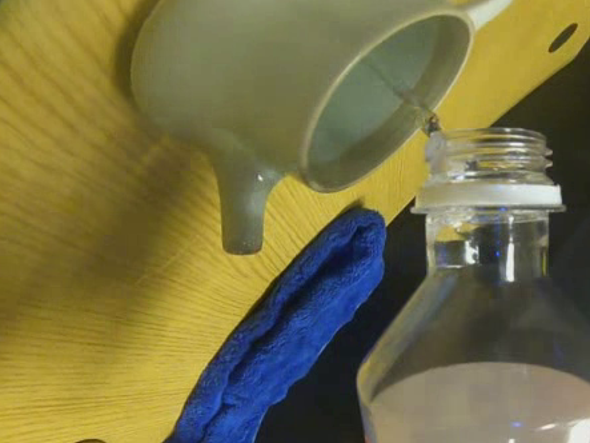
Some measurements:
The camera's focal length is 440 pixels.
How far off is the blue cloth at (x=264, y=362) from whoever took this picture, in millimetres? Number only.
323
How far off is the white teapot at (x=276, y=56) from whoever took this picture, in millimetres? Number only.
84
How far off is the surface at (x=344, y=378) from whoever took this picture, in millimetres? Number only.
429
